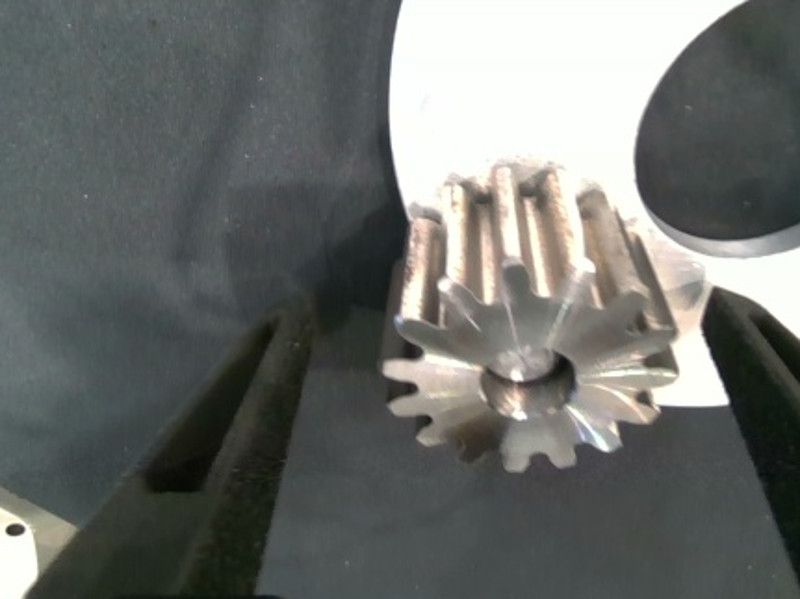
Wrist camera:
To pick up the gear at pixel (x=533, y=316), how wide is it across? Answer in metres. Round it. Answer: 0.04 metres
